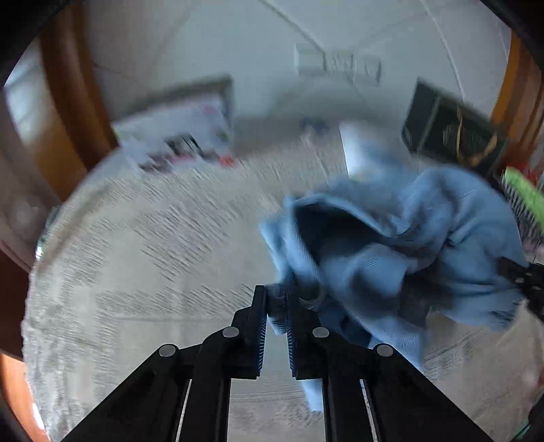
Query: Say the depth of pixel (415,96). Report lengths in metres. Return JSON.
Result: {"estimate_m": 0.331}
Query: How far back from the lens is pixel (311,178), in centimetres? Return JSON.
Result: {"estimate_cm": 34.0}
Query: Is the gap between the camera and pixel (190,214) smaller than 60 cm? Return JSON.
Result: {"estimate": true}
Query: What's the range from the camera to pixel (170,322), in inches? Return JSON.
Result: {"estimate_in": 8.4}
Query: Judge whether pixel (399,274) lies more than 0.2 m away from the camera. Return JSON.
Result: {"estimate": false}
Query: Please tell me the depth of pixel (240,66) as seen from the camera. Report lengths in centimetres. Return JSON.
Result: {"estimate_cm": 46.5}
